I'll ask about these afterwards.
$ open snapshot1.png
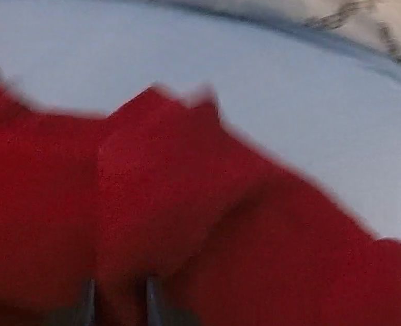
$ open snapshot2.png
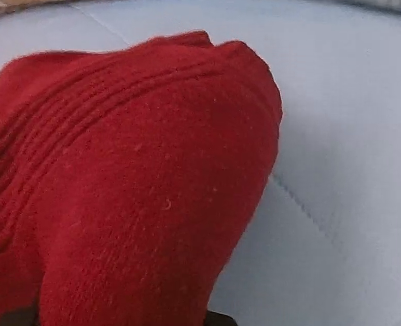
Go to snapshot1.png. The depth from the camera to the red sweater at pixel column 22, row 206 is 14.0 centimeters.
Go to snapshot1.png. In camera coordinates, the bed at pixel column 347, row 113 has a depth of 31.8 centimeters.
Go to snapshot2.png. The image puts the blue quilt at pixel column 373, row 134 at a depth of 20.8 centimeters.
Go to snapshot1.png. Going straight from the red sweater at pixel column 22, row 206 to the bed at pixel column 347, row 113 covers 31.5 centimeters.
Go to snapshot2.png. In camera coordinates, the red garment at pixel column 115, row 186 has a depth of 10.1 centimeters.
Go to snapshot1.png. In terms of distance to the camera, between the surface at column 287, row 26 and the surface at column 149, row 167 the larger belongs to the surface at column 287, row 26.
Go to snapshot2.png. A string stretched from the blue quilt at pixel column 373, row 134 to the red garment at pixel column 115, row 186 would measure 19.0 centimeters.
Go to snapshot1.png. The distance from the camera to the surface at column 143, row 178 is 16.1 centimeters.
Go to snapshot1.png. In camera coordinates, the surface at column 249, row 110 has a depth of 27.3 centimeters.
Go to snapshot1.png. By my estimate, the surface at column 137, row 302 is 11.7 centimeters from the camera.
